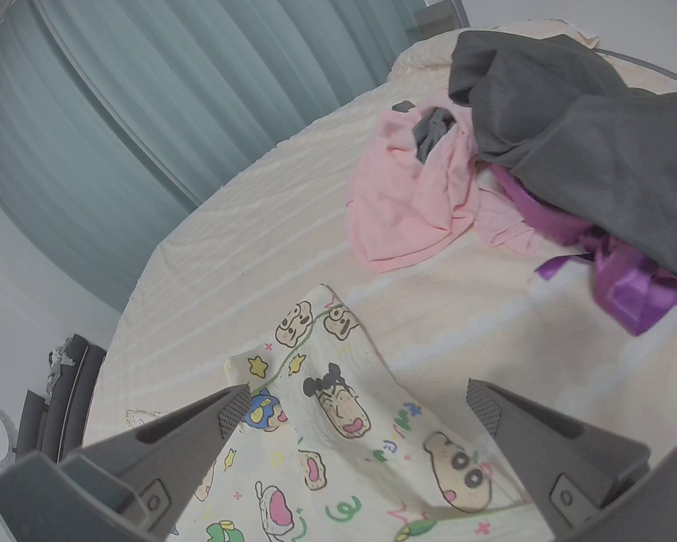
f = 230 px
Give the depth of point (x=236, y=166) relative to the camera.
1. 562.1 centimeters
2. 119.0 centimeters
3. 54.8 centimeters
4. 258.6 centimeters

2

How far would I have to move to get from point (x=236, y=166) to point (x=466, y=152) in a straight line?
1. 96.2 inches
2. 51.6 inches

2

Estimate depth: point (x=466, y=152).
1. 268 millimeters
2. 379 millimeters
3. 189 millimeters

3

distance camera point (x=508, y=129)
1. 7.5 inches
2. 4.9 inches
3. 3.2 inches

2

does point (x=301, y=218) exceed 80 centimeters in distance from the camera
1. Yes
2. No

2

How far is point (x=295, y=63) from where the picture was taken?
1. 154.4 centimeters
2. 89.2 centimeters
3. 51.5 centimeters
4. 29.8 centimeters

2

